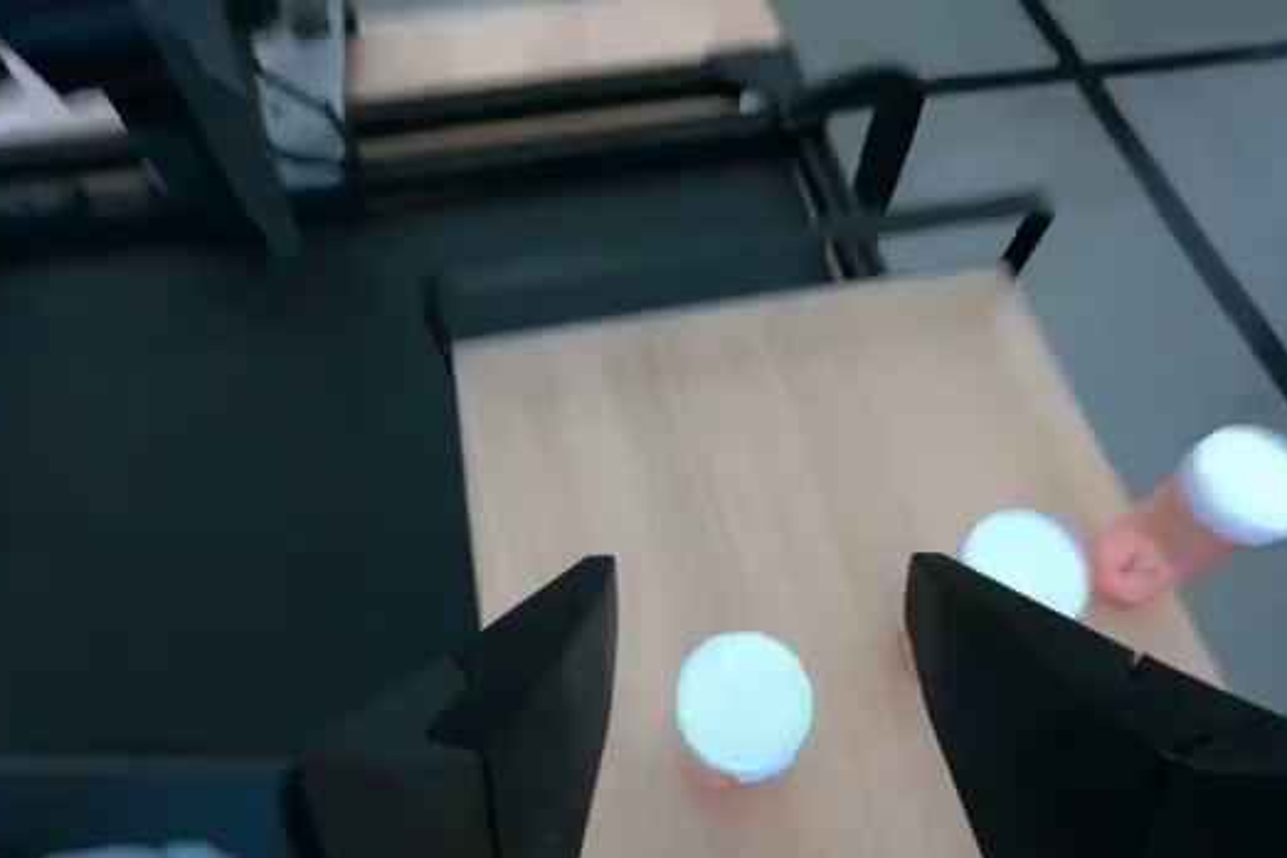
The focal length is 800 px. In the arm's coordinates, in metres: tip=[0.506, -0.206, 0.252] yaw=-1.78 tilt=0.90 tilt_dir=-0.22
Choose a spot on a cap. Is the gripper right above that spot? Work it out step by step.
Cap: pixel (1021, 551)
Where the gripper would land: (694, 813)
Gap right in the image ~ 0.062 m
Gap up in the image ~ 0.029 m
Image right, in the arm's axes = (cos(yaw), sin(yaw)) = (cos(-1.78), sin(-1.78)) = (-0.208, -0.978)
Image up, in the arm's axes = (-sin(yaw), cos(yaw)) = (0.978, -0.208)
Move = gap right * image right + gap up * image up = 0.062 * (-0.208, -0.978) + 0.029 * (0.978, -0.208) = (0.015, -0.067) m
Target = tip + move = (0.506, -0.206) + (0.015, -0.067) = (0.521, -0.273) m
Distance to move = sqrt(0.015**2 + (-0.067)**2) = 0.069 m
Lined up (within 0.02 m)? 0.069 >= 0.02, so no
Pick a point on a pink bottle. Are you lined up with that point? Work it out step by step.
Pink bottle: pixel (1236, 504)
Where the gripper would land: (694, 813)
Gap right in the image ~ 0.115 m
Gap up in the image ~ 0.042 m
Image right, in the arm's axes = (cos(yaw), sin(yaw)) = (cos(-1.78), sin(-1.78)) = (-0.208, -0.978)
Image up, in the arm's axes = (-sin(yaw), cos(yaw)) = (0.978, -0.208)
Move = gap right * image right + gap up * image up = 0.115 * (-0.208, -0.978) + 0.042 * (0.978, -0.208) = (0.017, -0.121) m
Target = tip + move = (0.506, -0.206) + (0.017, -0.121) = (0.523, -0.327) m
Distance to move = sqrt(0.017**2 + (-0.121)**2) = 0.122 m
Lined up (within 0.02 m)? 0.122 >= 0.02, so no
